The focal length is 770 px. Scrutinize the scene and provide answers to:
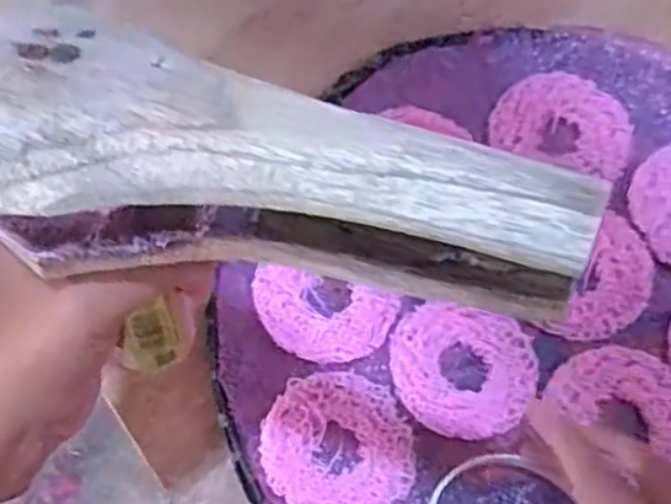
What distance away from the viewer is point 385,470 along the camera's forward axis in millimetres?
403

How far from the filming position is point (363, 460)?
15.87 inches

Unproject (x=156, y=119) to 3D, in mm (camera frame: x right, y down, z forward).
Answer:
(-43, -31, 185)

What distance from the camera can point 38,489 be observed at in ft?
4.030

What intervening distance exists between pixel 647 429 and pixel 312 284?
7.70 inches

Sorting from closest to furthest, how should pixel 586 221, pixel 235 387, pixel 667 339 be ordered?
pixel 586 221
pixel 235 387
pixel 667 339

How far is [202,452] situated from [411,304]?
0.469 feet

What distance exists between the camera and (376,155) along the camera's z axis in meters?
0.178

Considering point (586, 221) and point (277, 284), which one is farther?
point (277, 284)

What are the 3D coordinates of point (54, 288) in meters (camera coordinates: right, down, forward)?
(-0.085, 0.011, 0.224)

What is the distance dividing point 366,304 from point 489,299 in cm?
24.0

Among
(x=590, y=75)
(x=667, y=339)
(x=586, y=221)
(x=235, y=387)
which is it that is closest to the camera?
(x=586, y=221)

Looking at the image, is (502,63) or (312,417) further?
(502,63)

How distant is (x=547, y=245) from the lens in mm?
170

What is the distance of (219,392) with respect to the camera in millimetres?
404

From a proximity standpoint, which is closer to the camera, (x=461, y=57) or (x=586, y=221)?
(x=586, y=221)

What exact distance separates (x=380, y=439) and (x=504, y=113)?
210 mm

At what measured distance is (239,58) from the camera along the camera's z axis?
19.59 inches

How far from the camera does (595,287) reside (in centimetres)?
45.9

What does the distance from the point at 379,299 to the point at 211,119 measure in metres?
0.266

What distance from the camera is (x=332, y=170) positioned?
0.180m

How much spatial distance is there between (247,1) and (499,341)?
262 millimetres

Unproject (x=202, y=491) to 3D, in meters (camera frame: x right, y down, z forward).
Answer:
(-0.071, 0.128, 0.398)
